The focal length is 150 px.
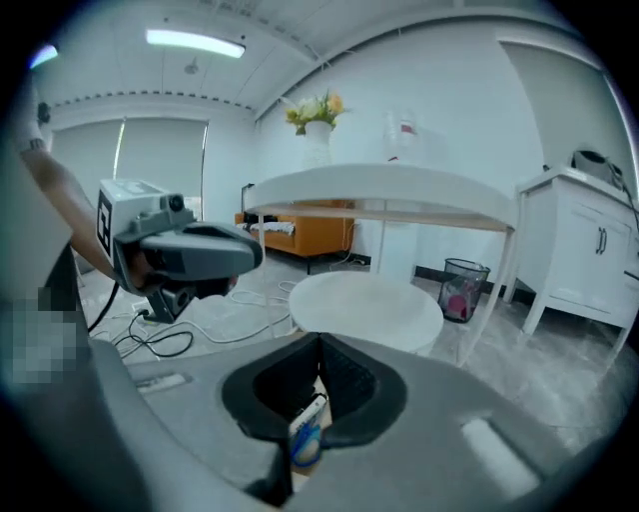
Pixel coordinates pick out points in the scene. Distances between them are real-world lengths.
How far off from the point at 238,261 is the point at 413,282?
1252 millimetres

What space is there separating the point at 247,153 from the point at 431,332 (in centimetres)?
386.2

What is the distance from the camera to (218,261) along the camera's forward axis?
0.104 meters

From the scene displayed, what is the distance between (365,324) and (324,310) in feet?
0.340

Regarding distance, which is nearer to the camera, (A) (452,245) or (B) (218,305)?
(B) (218,305)

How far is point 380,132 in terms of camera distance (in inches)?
45.78

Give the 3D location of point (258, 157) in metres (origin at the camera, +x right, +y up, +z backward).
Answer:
(-1.351, 2.093, -2.751)

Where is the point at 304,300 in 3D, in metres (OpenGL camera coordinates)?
(-0.047, -0.122, -0.398)

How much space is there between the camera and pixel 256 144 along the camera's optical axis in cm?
275.3

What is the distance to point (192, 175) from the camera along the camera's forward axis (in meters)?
2.164

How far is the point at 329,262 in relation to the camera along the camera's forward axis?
1545mm

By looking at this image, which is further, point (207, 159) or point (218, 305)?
point (207, 159)

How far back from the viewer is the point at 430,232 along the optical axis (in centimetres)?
104.7

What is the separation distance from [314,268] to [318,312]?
1.011 meters

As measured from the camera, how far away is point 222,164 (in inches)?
95.94

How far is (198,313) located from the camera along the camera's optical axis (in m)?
0.572

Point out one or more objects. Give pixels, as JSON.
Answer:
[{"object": "blue scissors", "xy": [306, 432]}, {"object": "mesh waste bin", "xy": [460, 289]}]

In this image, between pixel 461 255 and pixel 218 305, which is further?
pixel 461 255
